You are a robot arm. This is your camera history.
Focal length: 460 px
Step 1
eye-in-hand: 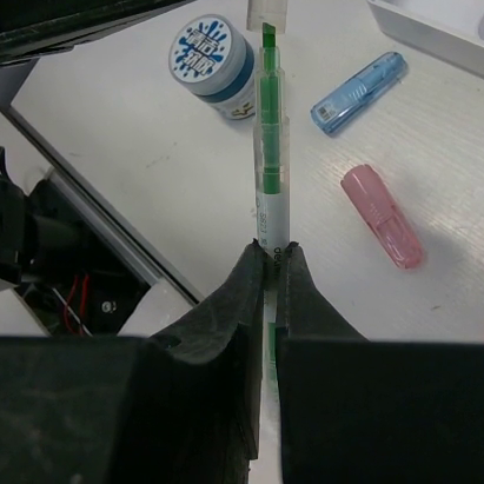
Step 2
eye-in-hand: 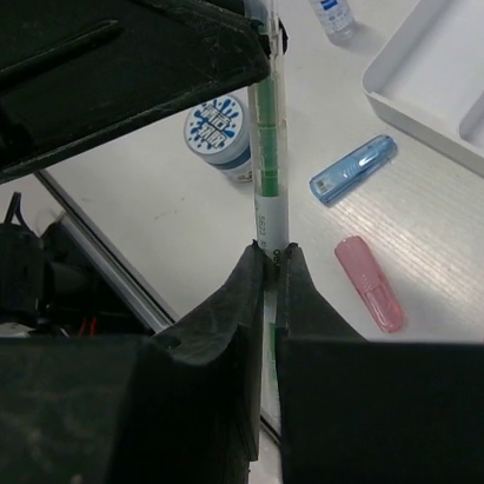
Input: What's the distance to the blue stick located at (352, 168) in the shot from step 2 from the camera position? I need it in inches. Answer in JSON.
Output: {"value_in": 16.3}
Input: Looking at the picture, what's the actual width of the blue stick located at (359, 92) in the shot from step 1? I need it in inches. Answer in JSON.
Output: {"value_in": 1.0}
